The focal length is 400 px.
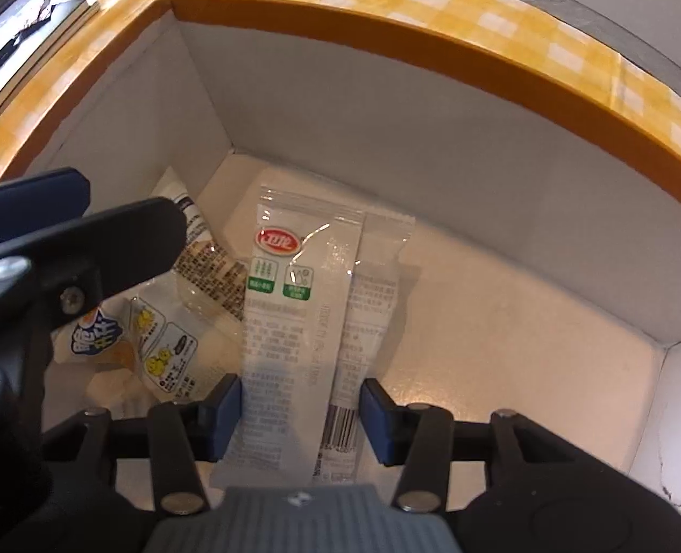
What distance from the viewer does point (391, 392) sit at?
184mm

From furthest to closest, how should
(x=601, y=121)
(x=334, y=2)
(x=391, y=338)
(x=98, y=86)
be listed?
(x=334, y=2) → (x=391, y=338) → (x=98, y=86) → (x=601, y=121)

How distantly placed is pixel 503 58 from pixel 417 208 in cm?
10.5

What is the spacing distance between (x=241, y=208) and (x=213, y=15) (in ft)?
0.361

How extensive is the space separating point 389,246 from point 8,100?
0.403 metres

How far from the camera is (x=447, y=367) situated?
0.610 ft

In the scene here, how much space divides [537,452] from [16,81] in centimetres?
47.5

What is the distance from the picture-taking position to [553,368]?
180 millimetres

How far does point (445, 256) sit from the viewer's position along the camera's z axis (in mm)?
201

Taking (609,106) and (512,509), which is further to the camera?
(609,106)

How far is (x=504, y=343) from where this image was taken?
0.187m

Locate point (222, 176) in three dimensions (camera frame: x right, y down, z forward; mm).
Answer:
(-68, -59, 223)

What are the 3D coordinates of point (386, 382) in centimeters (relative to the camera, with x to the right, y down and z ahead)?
(2.2, 5.0, 18.6)

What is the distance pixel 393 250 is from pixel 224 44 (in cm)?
10.9

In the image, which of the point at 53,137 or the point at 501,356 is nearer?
the point at 53,137

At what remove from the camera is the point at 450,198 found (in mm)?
177

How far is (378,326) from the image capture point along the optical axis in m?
0.140

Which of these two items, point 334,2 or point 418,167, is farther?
point 334,2

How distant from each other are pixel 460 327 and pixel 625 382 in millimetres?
103

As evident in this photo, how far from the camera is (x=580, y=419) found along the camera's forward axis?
170 mm

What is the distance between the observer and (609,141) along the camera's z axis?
0.336 feet

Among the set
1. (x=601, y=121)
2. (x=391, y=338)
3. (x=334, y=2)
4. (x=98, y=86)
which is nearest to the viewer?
(x=601, y=121)

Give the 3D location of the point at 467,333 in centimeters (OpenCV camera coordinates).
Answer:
(6.2, 2.7, 19.0)
